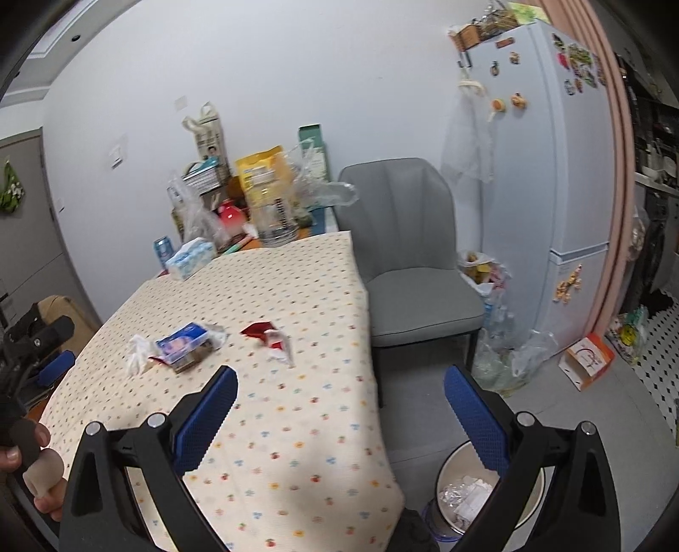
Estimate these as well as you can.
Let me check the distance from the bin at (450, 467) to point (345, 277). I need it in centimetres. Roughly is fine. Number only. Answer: 46
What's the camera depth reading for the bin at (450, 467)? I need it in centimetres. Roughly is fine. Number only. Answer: 43
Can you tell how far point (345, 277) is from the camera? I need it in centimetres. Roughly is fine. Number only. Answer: 48
